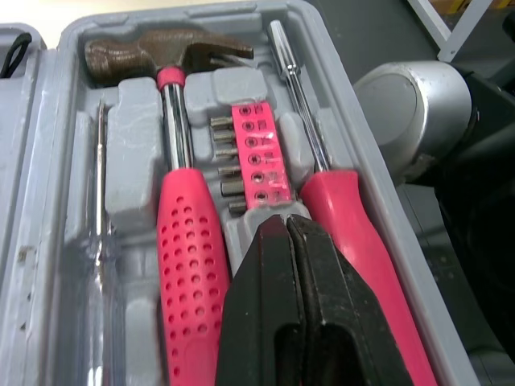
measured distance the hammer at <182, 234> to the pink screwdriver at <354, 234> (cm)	5.4
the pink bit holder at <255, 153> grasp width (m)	0.016
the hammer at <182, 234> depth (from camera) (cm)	10.1
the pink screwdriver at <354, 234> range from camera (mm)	98
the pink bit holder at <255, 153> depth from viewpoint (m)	0.118
